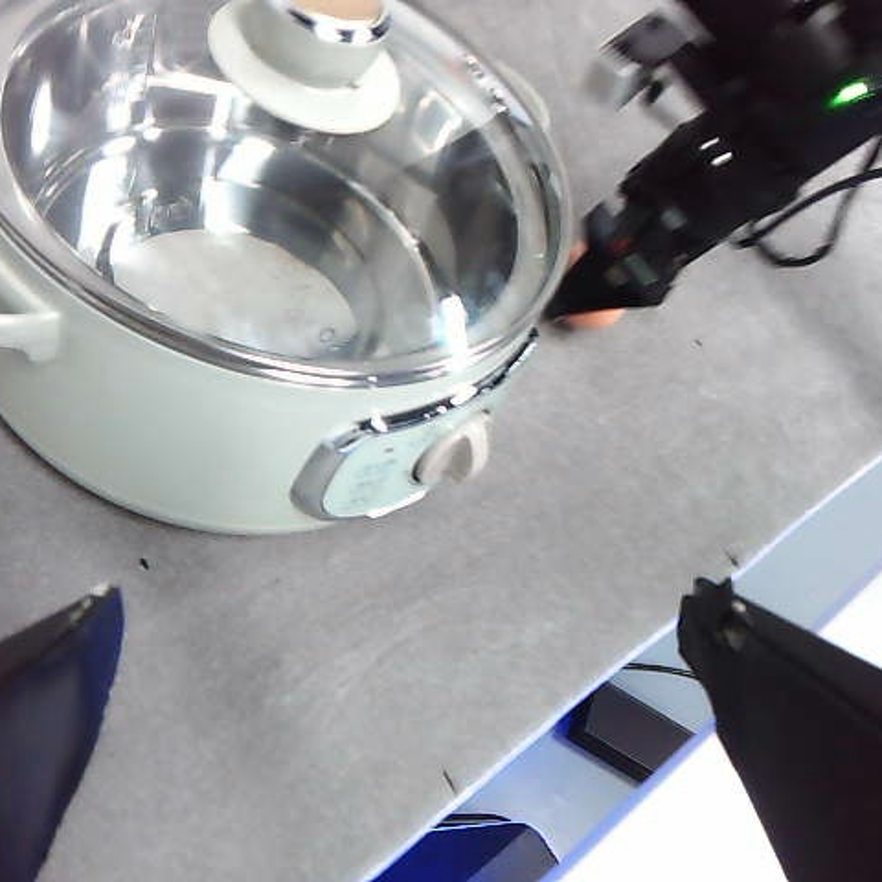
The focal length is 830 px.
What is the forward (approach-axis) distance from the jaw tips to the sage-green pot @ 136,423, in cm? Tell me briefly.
The approach depth from the fingertips to the sage-green pot @ 136,423 is about 15.7 cm.

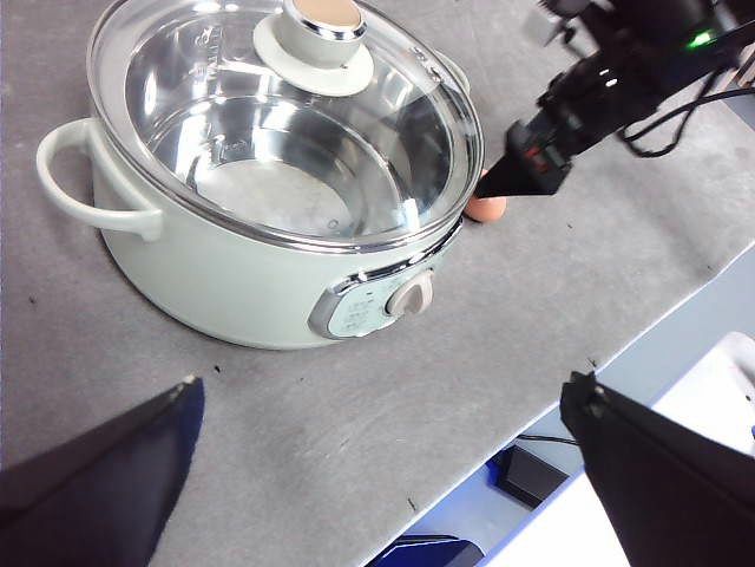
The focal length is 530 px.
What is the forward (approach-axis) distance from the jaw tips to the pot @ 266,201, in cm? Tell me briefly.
The approach depth from the fingertips to the pot @ 266,201 is about 31.7 cm.

